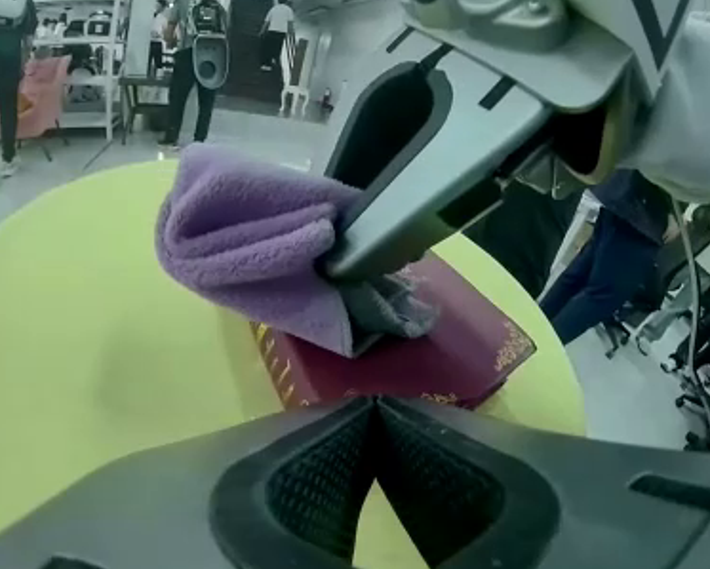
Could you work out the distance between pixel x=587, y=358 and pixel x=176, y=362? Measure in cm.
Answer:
258.3 cm
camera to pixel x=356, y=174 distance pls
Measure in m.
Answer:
0.137 m
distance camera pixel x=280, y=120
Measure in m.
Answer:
4.016 m
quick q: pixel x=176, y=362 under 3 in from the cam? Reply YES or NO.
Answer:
NO
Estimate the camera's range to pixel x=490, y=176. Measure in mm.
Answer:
98 mm
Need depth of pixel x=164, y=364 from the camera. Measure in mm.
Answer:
152 mm
